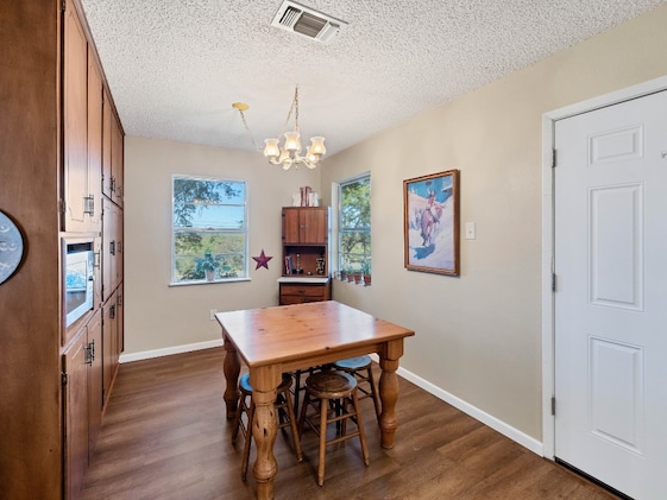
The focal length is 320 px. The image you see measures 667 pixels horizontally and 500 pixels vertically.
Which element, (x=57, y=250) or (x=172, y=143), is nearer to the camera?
(x=57, y=250)

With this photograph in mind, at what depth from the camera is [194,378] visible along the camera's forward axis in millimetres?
3046

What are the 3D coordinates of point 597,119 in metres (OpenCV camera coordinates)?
(1.44, -0.71, 1.79)

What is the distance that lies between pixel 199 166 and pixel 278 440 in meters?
3.08

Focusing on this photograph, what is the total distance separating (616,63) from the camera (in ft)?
5.62

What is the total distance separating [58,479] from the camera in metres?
1.21

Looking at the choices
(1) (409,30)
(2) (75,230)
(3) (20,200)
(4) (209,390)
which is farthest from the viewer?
(4) (209,390)

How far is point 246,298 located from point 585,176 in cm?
357

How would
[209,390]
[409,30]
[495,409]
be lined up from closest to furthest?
[409,30], [495,409], [209,390]

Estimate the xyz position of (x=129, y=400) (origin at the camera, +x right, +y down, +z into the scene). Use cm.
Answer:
(-169, 124, 260)

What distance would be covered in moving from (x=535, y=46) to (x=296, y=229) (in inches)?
117

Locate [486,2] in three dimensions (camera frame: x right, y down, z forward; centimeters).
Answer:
(72, -117, 154)

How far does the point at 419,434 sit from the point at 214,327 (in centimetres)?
269

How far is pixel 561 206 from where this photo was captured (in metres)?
1.95

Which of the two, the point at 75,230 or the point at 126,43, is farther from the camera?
the point at 126,43

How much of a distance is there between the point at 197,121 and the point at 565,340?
134 inches

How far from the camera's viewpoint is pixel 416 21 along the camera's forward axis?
1.66 m

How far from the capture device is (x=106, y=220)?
236 cm

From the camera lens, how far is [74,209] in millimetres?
1432

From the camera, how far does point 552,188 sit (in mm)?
1990

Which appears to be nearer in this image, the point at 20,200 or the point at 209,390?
the point at 20,200

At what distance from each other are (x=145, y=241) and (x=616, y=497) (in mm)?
4275

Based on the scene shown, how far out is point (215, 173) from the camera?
12.8 feet
